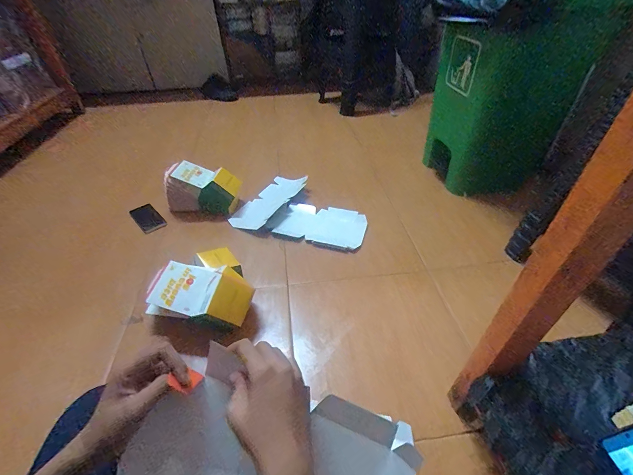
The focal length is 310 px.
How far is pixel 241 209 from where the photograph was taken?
108.7 cm

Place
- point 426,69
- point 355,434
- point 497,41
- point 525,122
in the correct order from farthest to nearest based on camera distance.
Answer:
point 426,69 → point 525,122 → point 497,41 → point 355,434

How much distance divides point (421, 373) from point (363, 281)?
26.5 cm

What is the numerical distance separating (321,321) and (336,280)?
0.14m

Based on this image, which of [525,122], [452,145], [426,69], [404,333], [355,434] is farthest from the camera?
[426,69]

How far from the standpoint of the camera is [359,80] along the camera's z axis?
1818mm

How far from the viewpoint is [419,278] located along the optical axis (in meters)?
0.85

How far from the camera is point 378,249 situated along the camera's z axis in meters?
0.93

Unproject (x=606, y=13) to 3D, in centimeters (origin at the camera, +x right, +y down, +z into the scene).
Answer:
(69.3, -53.4, 73.5)

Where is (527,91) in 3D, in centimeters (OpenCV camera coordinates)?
(62.1, -42.8, 90.3)

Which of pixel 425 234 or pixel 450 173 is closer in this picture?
pixel 425 234

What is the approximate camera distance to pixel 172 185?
104.1 cm

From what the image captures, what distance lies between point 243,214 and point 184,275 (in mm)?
401

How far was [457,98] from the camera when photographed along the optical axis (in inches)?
40.82

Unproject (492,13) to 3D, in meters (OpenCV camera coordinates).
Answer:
(0.454, -0.578, 0.795)

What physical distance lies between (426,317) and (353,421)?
0.45m

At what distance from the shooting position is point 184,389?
13.09 inches

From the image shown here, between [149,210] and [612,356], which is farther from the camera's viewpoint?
[149,210]

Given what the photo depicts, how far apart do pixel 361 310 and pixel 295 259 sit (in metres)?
0.25

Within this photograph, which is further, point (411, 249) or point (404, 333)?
point (411, 249)

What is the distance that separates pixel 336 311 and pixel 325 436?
1.284 ft

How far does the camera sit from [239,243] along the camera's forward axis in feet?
3.10

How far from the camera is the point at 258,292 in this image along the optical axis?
80.4cm
